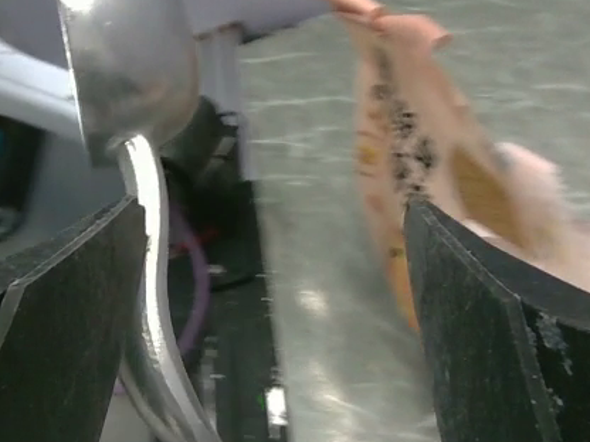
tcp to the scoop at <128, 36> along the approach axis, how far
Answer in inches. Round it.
approx. 2 in
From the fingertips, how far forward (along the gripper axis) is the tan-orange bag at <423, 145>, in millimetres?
approx. 123 mm
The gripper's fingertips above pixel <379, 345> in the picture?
yes
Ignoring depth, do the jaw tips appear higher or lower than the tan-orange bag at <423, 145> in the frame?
lower
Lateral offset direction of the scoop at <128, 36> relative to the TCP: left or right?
left
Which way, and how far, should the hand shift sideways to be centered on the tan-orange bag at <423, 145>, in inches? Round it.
right by 3 in
